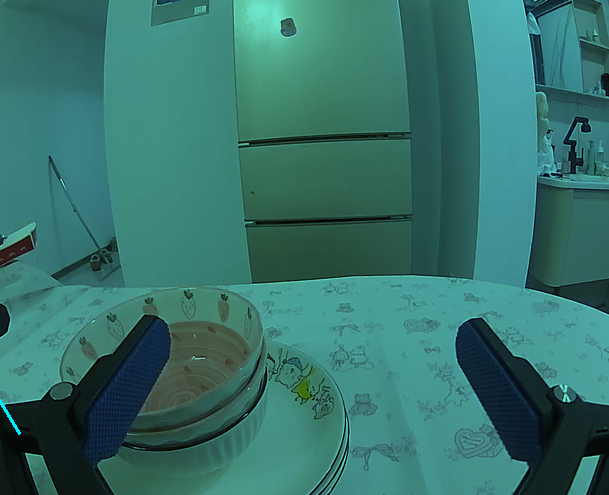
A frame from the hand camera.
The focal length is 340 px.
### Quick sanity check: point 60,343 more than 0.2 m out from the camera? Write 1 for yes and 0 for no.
1

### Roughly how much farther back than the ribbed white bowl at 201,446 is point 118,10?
Something like 1.20 m.

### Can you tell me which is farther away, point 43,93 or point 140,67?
Point 43,93 is deeper.

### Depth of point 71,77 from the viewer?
Somewhere near 2.42 m.

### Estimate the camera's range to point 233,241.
1.69 m.

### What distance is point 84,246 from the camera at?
The camera is 2.90 m from point 84,246.

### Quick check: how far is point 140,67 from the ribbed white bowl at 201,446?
Somewhere around 1.84 m.

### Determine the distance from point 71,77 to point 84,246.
About 1.68 m.

